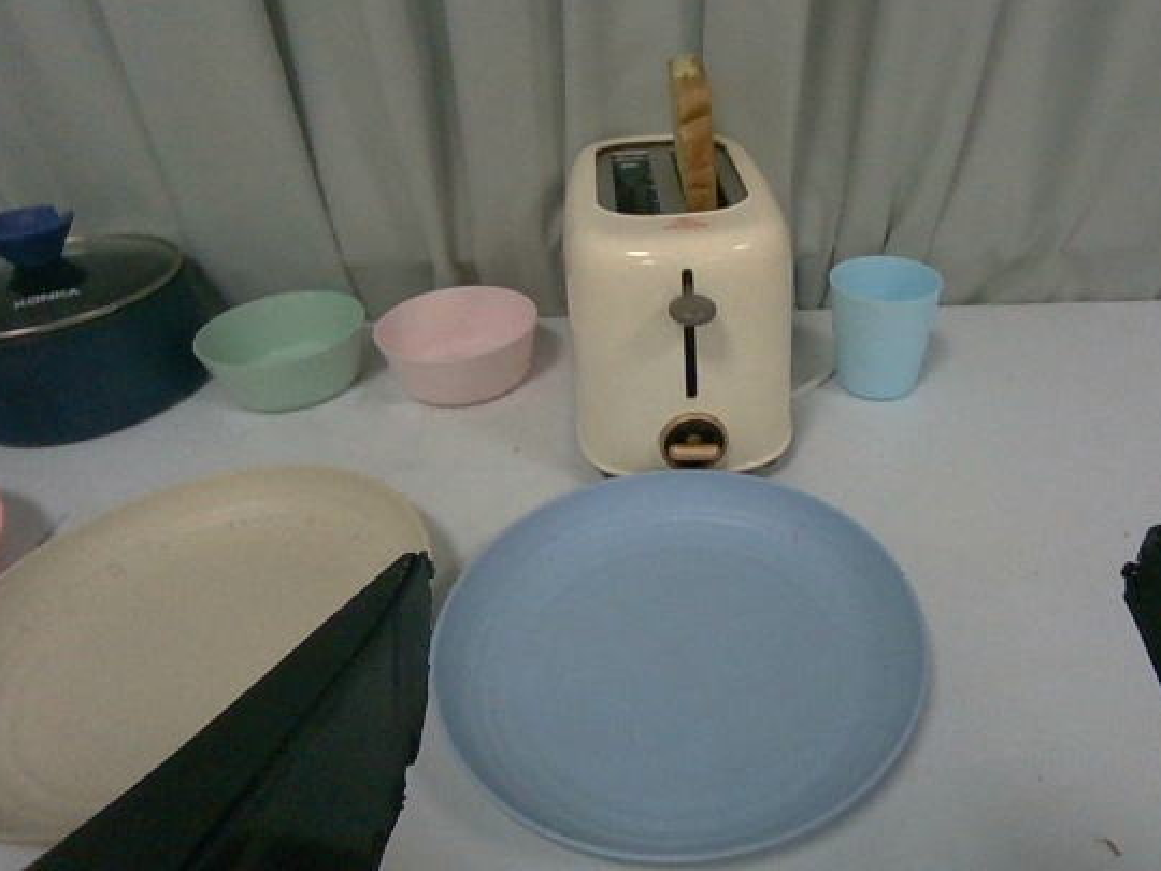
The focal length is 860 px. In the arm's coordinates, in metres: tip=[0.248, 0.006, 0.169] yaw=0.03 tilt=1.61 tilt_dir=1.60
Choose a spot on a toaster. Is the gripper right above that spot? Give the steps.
Toaster: pixel (682, 334)
Where the gripper would land: below the picture
Offset right in the picture ~ -0.011 m
Offset up in the picture ~ 0.340 m
Picture right, in the arm's axes = (cos(yaw), sin(yaw)) = (cos(0.03), sin(0.03)) = (1.000, 0.030)
Picture up, in the arm's axes = (-sin(yaw), cos(yaw)) = (-0.030, 1.000)
Move = offset right * picture right + offset up * picture up = -0.011 * (1.000, 0.030) + 0.340 * (-0.030, 1.000) = (-0.021, 0.340) m
Target = tip + move = (0.248, 0.006) + (-0.021, 0.340) = (0.227, 0.346) m
Length of the move = sqrt((-0.021)**2 + 0.340**2) = 0.341 m
Lined up (within 0.02 m)? 0.341 >= 0.02, so no
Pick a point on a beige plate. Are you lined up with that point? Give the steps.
Beige plate: pixel (185, 637)
Where the gripper would land: below the picture
Offset right in the picture ~ -0.262 m
Offset up in the picture ~ 0.232 m
Picture right, in the arm's axes = (cos(yaw), sin(yaw)) = (cos(0.03), sin(0.03)) = (1.000, 0.030)
Picture up, in the arm's axes = (-sin(yaw), cos(yaw)) = (-0.030, 1.000)
Move = offset right * picture right + offset up * picture up = -0.262 * (1.000, 0.030) + 0.232 * (-0.030, 1.000) = (-0.269, 0.224) m
Target = tip + move = (0.248, 0.006) + (-0.269, 0.224) = (-0.021, 0.230) m
Length of the move = sqrt((-0.269)**2 + 0.224**2) = 0.350 m
Lined up (within 0.02 m)? 0.350 >= 0.02, so no
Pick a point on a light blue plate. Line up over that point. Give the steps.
Light blue plate: pixel (678, 665)
Where the gripper would land: below the picture
Offset right in the picture ~ -0.017 m
Offset up in the picture ~ 0.212 m
Picture right, in the arm's axes = (cos(yaw), sin(yaw)) = (cos(0.03), sin(0.03)) = (1.000, 0.030)
Picture up, in the arm's axes = (-sin(yaw), cos(yaw)) = (-0.030, 1.000)
Move = offset right * picture right + offset up * picture up = -0.017 * (1.000, 0.030) + 0.212 * (-0.030, 1.000) = (-0.023, 0.211) m
Target = tip + move = (0.248, 0.006) + (-0.023, 0.211) = (0.225, 0.217) m
Length of the move = sqrt((-0.023)**2 + 0.211**2) = 0.212 m
Lined up to begin with (within 0.02 m)? 0.212 >= 0.02, so no
